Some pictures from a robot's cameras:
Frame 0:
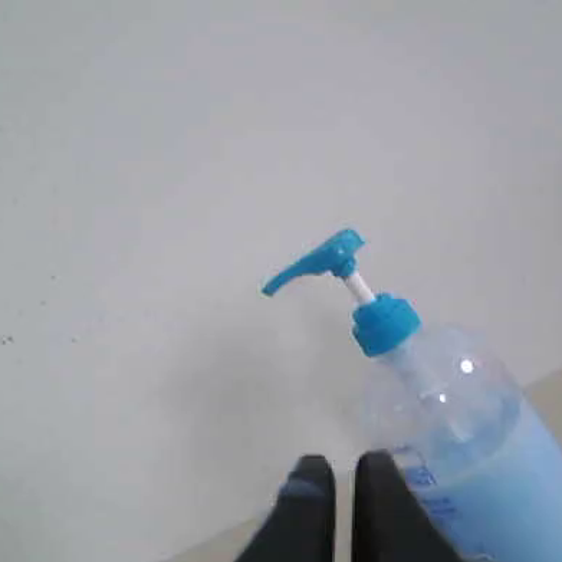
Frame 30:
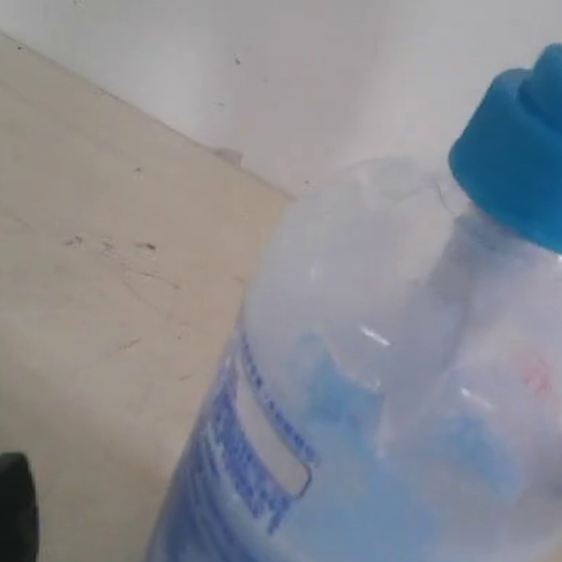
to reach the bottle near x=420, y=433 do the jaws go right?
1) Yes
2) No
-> 1
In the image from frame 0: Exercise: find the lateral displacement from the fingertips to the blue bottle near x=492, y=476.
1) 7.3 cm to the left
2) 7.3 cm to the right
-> 2
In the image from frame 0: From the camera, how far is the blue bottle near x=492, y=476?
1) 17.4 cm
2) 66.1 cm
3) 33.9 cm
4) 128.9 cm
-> 3
